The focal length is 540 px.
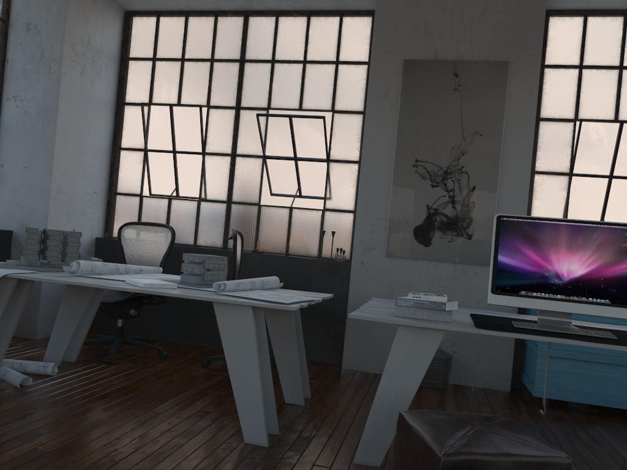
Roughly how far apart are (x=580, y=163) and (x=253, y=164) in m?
2.85

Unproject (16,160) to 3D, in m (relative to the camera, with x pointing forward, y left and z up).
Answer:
(4.68, 2.56, 0.77)

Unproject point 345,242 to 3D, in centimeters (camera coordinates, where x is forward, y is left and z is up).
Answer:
(492, -29, 7)

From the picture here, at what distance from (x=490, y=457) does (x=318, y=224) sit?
11.3 feet

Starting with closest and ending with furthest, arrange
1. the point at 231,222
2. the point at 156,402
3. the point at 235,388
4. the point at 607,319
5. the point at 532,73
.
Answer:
the point at 235,388 → the point at 156,402 → the point at 607,319 → the point at 532,73 → the point at 231,222

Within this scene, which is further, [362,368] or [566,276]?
[362,368]

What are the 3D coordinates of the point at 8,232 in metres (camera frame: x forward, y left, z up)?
(4.62, 2.60, 0.15)

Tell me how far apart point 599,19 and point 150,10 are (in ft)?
13.4

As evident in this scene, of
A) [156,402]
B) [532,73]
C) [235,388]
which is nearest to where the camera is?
[235,388]

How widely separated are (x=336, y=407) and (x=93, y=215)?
10.4 ft

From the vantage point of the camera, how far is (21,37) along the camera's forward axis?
4.69 metres

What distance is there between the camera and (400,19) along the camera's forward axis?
4533 mm

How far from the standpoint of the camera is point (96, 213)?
525 centimetres

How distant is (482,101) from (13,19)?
13.3 ft

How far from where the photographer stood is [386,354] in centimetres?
451

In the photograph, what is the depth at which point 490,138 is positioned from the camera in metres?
4.35

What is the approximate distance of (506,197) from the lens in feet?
14.2

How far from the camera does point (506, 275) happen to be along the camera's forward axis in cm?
277

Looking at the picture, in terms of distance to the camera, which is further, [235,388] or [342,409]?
[342,409]

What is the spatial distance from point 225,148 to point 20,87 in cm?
181

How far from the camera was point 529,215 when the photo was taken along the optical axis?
4564mm

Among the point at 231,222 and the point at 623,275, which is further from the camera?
the point at 231,222

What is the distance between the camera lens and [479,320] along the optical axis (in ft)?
8.89
